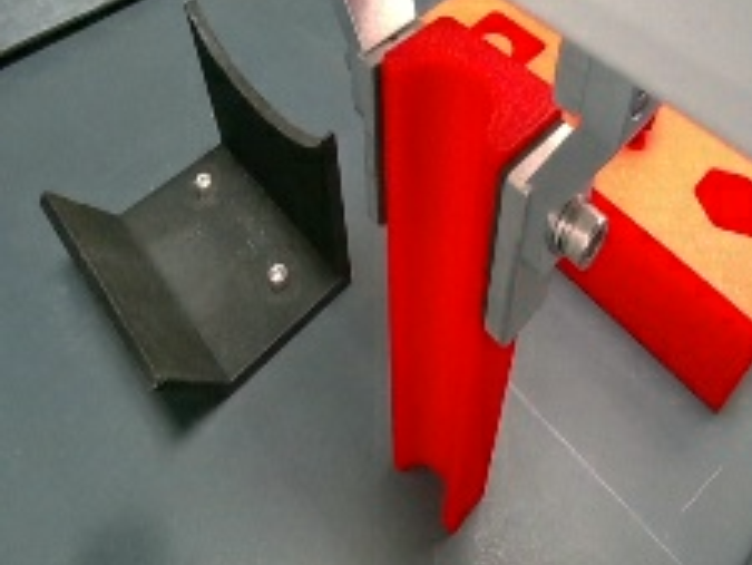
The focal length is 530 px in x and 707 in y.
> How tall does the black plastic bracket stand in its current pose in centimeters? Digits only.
6.2
